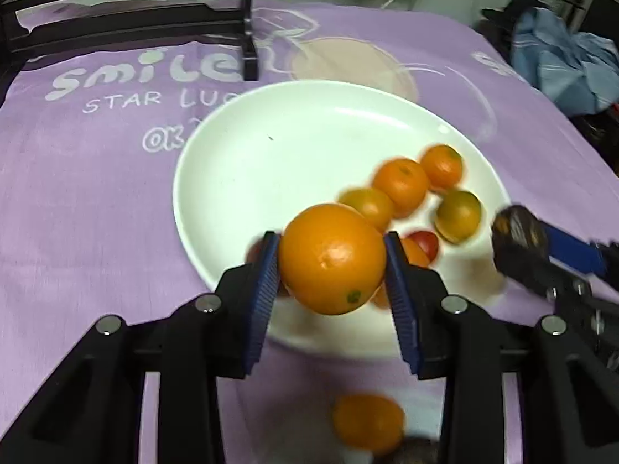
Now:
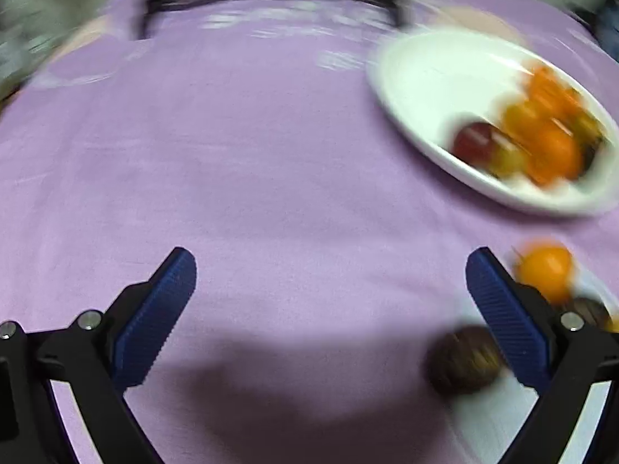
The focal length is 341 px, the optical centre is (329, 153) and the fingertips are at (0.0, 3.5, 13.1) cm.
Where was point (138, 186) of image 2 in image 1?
out of view
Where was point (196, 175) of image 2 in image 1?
[15, 304]
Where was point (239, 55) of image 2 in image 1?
[62, 140]
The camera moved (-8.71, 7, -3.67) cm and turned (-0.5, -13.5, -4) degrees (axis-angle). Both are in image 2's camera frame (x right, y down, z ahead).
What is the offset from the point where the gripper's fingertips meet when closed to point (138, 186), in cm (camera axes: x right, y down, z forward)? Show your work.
Match in image 1: out of view, so can't triangulate
Depth ≈ 20.4 cm
Right of the camera ≈ -13.0 cm
Down from the camera ≈ 2.3 cm
From the fingertips = (right, down, depth) - fingertips = (-13.0, 2.3, 20.4) - (0.0, 3.5, 13.1) = (-13.0, -1.2, 7.3) cm
If I closed now, would that point be between the fingertips? no
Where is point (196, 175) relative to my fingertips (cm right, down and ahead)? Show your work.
Match in image 1: (15, 304)
Lens distortion: too large to triangulate
Depth ≈ 21.7 cm
Right of the camera ≈ -9.0 cm
Down from the camera ≈ 1.5 cm
From the fingertips = (right, down, depth) - fingertips = (-9.0, 1.5, 21.7) - (0.0, 3.5, 13.1) = (-9.0, -2.0, 8.6) cm
If I closed now, would that point be between the fingertips? no
